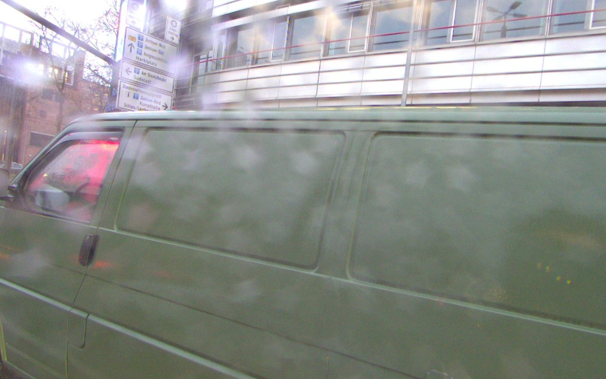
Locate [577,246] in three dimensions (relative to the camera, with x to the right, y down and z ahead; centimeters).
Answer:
(71, 14, 111)

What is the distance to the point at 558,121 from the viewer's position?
4.25 feet

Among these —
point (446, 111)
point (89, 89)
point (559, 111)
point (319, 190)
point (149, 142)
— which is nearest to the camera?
point (559, 111)

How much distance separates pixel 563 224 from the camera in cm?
114

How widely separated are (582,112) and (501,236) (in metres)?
0.45

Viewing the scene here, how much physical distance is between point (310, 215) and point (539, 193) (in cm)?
75

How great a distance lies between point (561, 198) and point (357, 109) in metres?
0.77

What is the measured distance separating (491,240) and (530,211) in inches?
5.1

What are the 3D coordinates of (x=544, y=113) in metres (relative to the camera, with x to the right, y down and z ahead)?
(0.76, -0.23, 1.37)

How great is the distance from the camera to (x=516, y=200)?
1335 mm

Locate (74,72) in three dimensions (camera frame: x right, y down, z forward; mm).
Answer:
(-7960, -3900, 14608)

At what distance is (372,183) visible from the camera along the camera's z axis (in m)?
1.51

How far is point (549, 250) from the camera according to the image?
1.22 metres

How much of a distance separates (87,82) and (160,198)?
15133 mm

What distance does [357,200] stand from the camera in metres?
1.40

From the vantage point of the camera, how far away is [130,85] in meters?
15.3

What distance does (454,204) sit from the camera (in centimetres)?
122

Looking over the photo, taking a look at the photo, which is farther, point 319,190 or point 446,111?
point 319,190

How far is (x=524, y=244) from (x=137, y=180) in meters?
1.69

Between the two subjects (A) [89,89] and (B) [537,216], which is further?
(A) [89,89]

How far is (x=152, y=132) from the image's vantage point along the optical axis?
82.2 inches

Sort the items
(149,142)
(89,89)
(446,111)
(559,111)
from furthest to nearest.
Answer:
(89,89) → (149,142) → (446,111) → (559,111)

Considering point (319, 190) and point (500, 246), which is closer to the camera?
point (500, 246)
